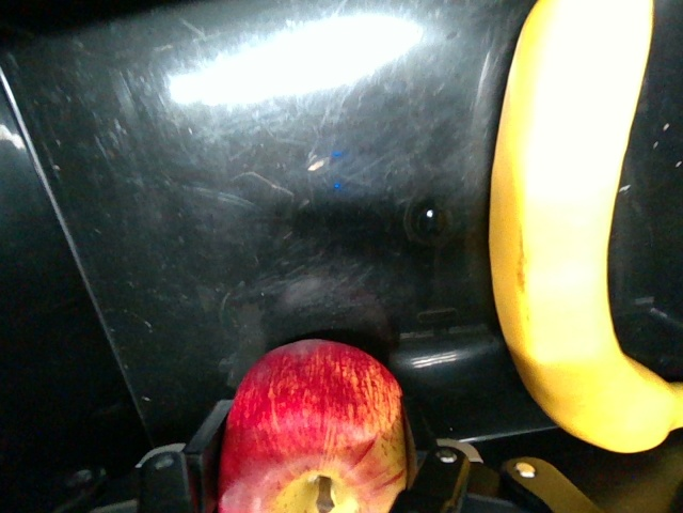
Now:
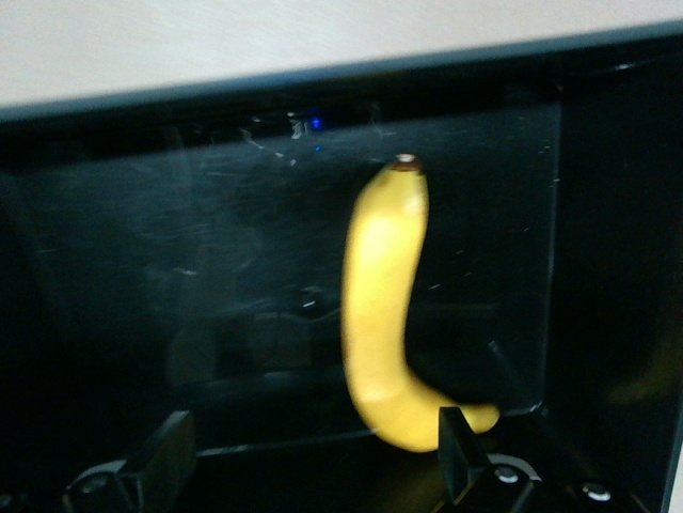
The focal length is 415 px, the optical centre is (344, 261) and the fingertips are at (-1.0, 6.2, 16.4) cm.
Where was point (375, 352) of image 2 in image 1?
[571, 273]
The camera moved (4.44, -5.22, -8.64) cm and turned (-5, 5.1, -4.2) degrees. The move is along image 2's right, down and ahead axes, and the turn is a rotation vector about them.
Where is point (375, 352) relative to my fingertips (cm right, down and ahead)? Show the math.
Match in image 1: (571, 273)
Lens distortion: small
With the camera's turn undone = (571, 273) rotated by (5, -5.1, 4.2) degrees = (525, 252)
Parallax in x = 525 − 375 = 150 px
Pixels from centre = 525 − 344 = 181 px
Depth = (focal length × move right − pixels from centre × move ahead) ÷ parallax = (415 × 4.44 − 181 × (-8.64)) ÷ 150 = (1842.6 − (-1563.84)) ÷ 150 = 3406.44 ÷ 150 = 22.7 cm
Right of the camera = (x − centre x) × depth ÷ focal length = (375 − 344) × 22.7 ÷ 415 = 1.7 cm
Down from the camera = (y − centre y) × depth ÷ focal length = (352 − 261) × 22.7 ÷ 415 = 5.0 cm
From the fingertips = (right, down, depth) − fingertips = (1.7, 5.0, 22.7) − (-1.0, 6.2, 16.4) = (2.7, -1.2, 6.3) cm
Between the fingers? no
